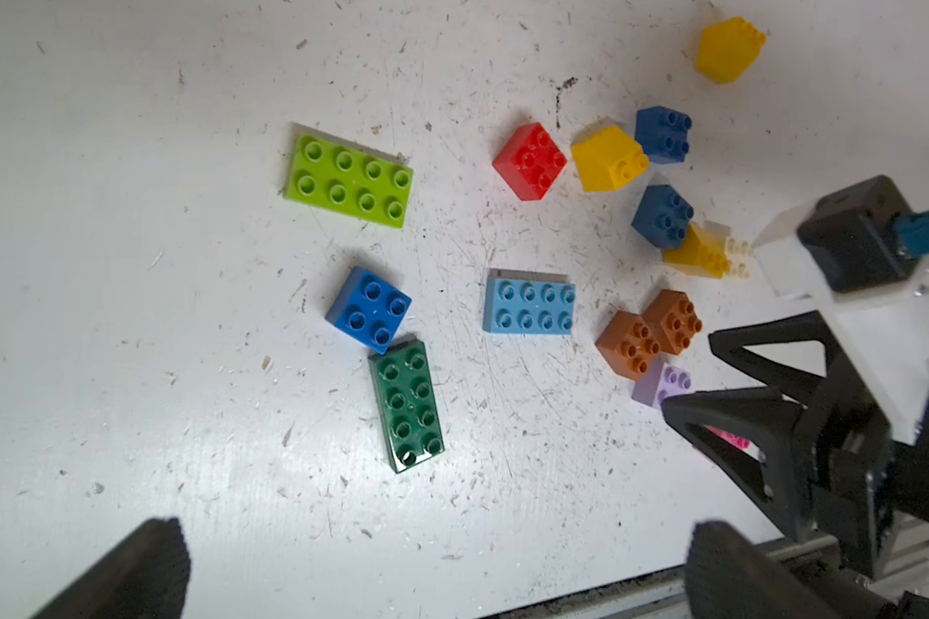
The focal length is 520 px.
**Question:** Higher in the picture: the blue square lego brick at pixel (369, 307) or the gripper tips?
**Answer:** the blue square lego brick at pixel (369, 307)

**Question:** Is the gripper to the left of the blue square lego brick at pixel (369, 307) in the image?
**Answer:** no

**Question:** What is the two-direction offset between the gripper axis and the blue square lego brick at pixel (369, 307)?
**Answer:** left 3.4 centimetres, then down 5.6 centimetres

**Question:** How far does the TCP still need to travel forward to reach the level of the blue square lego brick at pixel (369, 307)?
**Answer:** 16.6 centimetres

